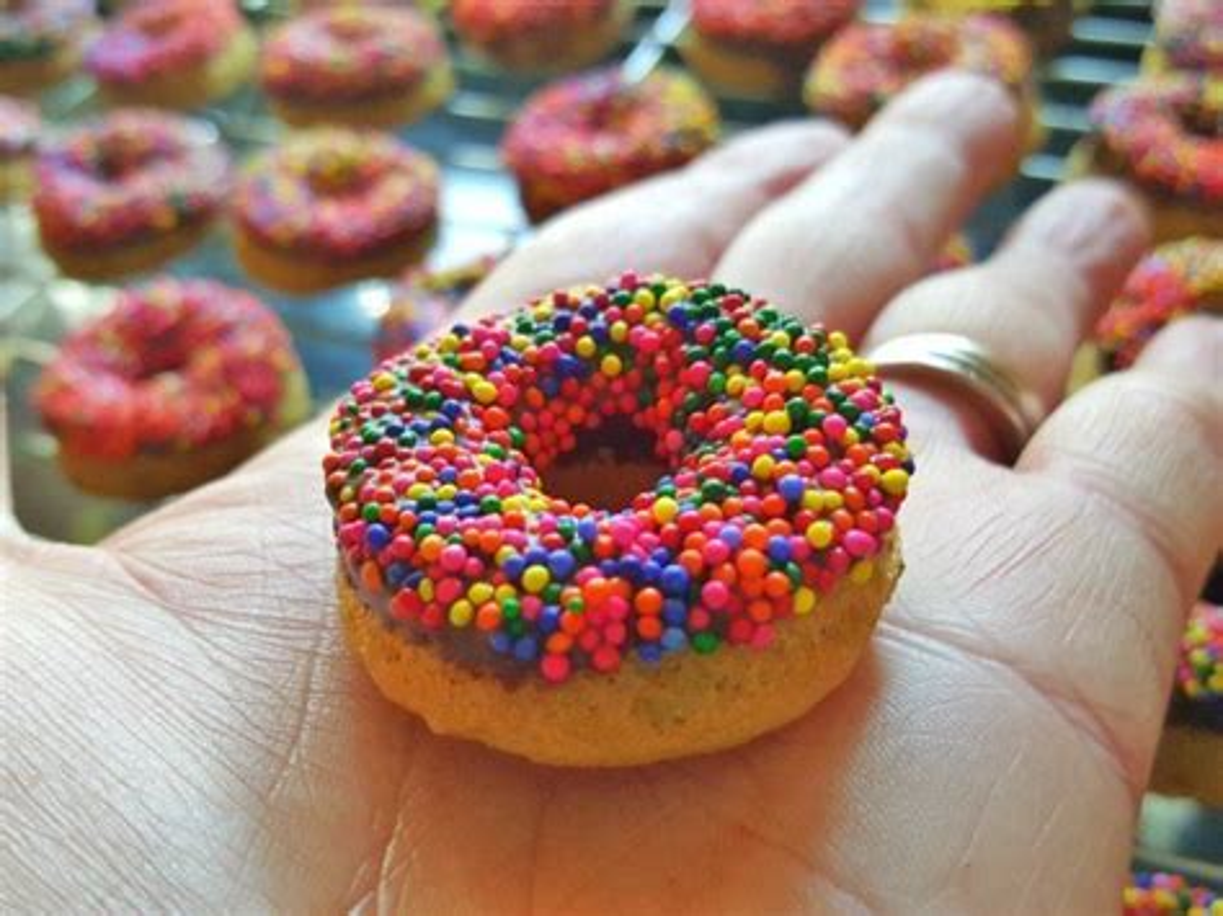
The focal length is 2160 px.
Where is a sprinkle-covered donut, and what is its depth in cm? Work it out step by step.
Position in the image: (643, 568)
Endpoints: (344, 558), (906, 481)
Apparent span = √((906 - 344)² + (558 - 481)²) = 567 px
Actual span ≈ 4.8 cm
Distance = focal length × actual span / apparent span = 2160 × 4.8 / 567 = 18.3 cm
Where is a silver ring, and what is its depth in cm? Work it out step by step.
Position in the image: (968, 378)
Endpoints: (883, 341), (1038, 424)
Apparent span = √((1038 - 883)² + (424 - 341)²) = 176 px
Actual span ≈ 1.8 cm
Distance = focal length × actual span / apparent span = 2160 × 1.8 / 176 = 22.1 cm
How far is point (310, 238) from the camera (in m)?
0.333
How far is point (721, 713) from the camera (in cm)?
18.2
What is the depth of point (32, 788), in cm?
18.9
